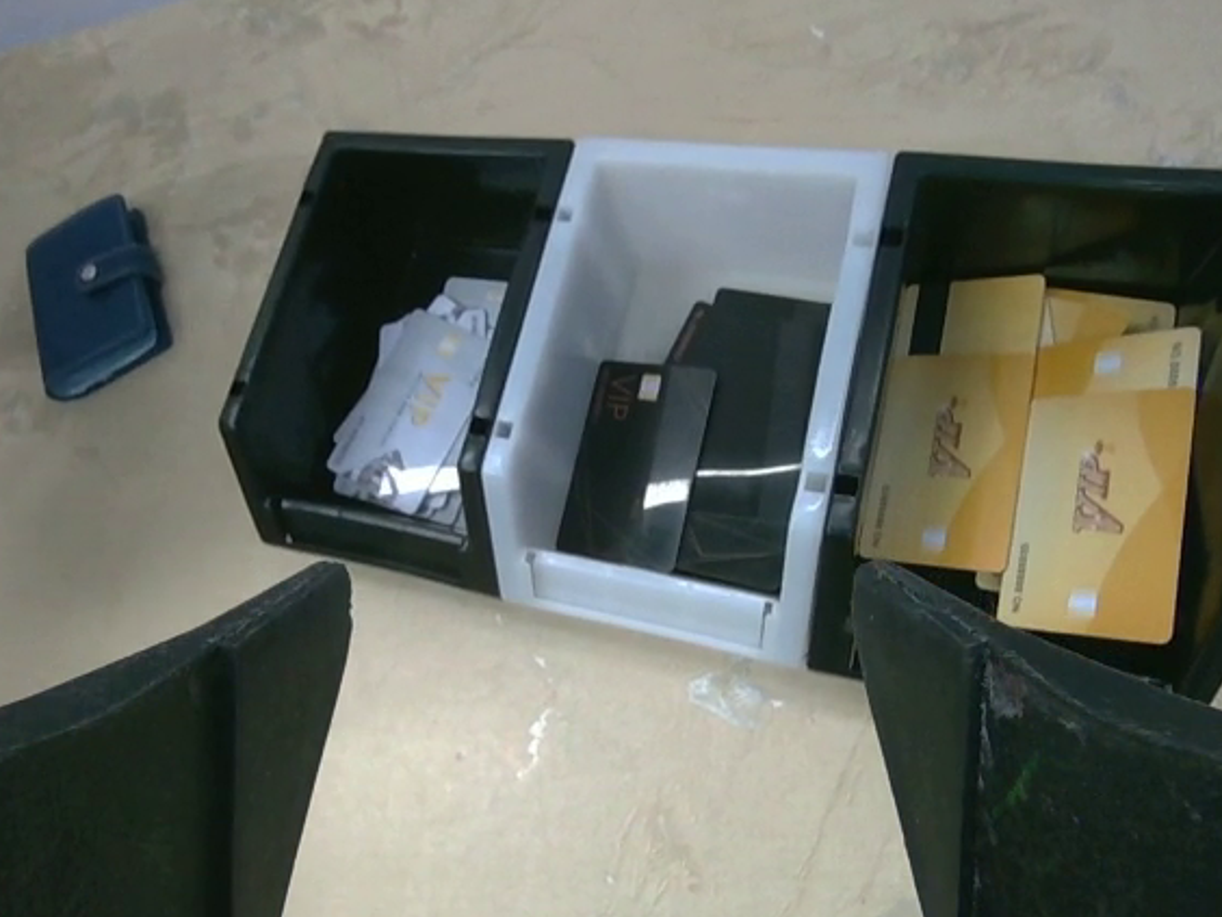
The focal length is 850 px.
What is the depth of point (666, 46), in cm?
43.7
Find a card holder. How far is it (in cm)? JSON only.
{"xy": [94, 269], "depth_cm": 46.7}
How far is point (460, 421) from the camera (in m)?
0.38
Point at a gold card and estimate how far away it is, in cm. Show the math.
Position in the image: (1103, 482)
Endpoints: (1083, 633), (1110, 392)
Apparent size = √((1110 - 1083)² + (633 - 392)²) = 243 px
True size ≈ 8.5 cm
Distance from the camera = focal length · true size / apparent size = 850 · 8.5 / 243 = 29.7 cm
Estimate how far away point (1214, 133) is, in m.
0.35
